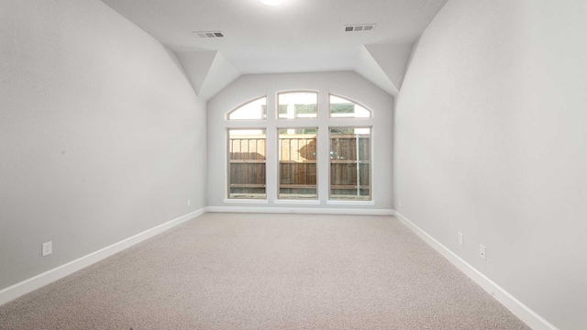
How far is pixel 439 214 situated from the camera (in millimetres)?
3086

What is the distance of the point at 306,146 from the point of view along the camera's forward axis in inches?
222

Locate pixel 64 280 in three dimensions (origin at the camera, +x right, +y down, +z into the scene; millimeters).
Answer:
(-2008, 1010, 2389)

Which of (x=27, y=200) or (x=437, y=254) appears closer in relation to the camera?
(x=27, y=200)

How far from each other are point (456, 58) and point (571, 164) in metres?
1.64

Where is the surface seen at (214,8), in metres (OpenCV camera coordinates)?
(-0.89, -1.76, 3.07)

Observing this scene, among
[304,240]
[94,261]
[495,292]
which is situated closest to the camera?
[495,292]

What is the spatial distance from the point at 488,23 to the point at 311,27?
2018 mm

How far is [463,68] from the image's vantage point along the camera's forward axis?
2545 mm

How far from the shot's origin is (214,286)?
2.23 metres

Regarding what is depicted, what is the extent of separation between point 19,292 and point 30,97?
1.53 metres

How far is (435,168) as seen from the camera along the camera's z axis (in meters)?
3.21

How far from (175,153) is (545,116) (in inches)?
171

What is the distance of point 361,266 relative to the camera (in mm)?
2668

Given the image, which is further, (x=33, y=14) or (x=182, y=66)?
(x=182, y=66)

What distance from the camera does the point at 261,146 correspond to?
5715mm

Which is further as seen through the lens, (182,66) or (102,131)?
(182,66)

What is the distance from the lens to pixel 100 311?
1.86m

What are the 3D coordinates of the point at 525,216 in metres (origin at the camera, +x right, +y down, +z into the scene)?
(1.51, 0.34, 1.77)

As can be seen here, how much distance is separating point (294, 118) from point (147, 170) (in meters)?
2.91

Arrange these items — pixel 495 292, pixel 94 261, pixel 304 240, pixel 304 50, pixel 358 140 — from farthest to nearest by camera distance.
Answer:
pixel 358 140, pixel 304 50, pixel 304 240, pixel 94 261, pixel 495 292

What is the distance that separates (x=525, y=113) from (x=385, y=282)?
1.61 meters

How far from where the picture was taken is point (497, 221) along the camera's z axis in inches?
80.6
